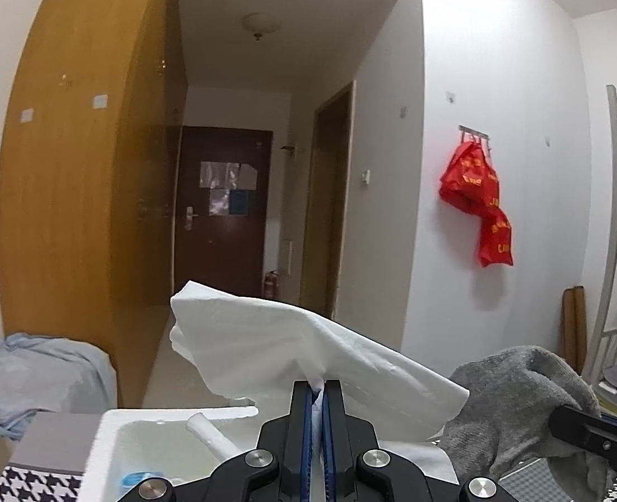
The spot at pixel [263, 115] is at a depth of 3.8 metres.
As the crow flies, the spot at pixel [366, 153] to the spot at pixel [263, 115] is 2.2 metres.
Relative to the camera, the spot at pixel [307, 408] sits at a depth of 0.1 metres.
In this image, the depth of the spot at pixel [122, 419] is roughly 0.2 metres.
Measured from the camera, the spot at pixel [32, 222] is 1.1 metres away.
